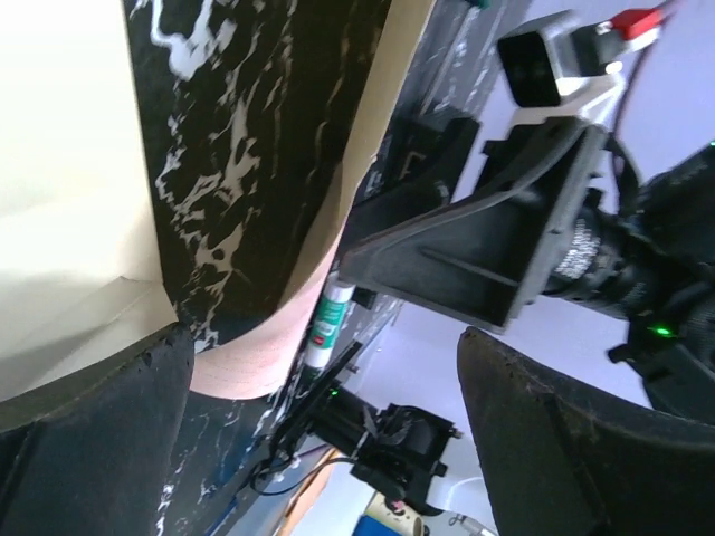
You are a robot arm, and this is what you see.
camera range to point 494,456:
11 centimetres.
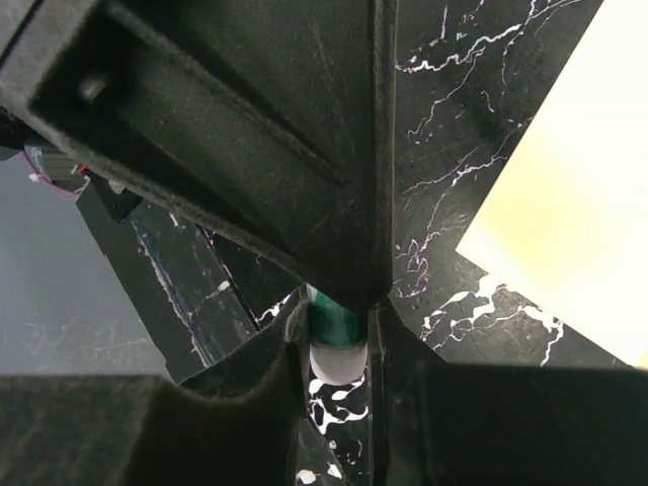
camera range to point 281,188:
9 centimetres.
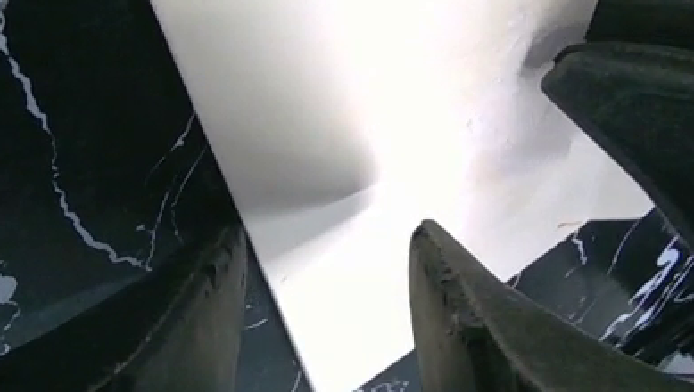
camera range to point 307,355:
21 centimetres.
